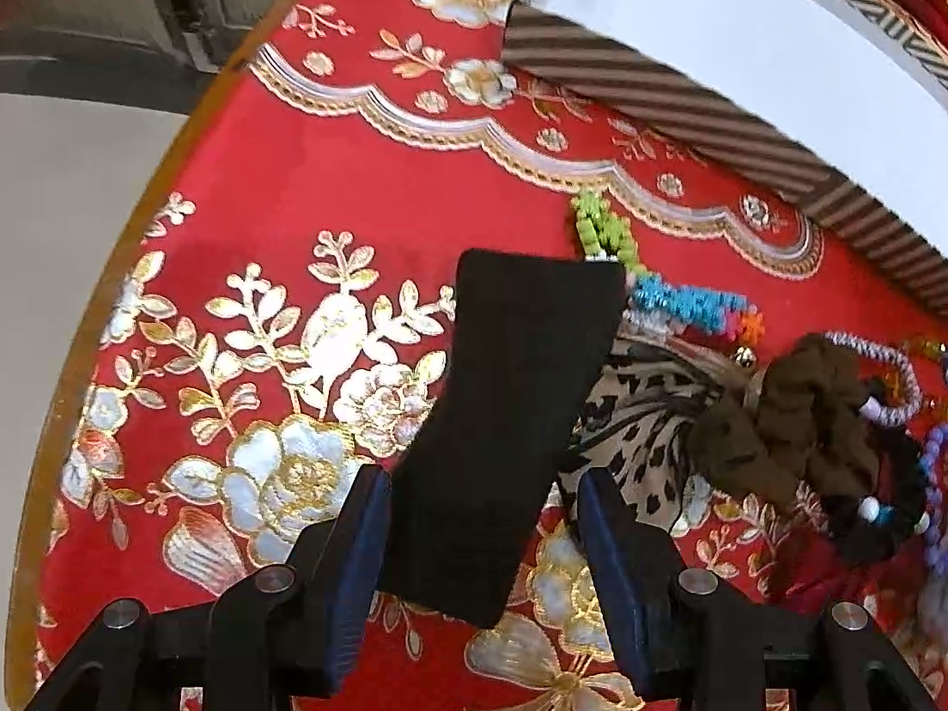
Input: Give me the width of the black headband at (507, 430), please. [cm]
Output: 3.8 cm.
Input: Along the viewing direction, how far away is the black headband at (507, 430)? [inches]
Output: 5.3 in.
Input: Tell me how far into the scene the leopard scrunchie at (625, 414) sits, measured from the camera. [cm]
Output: 16.0 cm.
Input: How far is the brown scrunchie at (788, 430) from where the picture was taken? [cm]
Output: 13.6 cm.
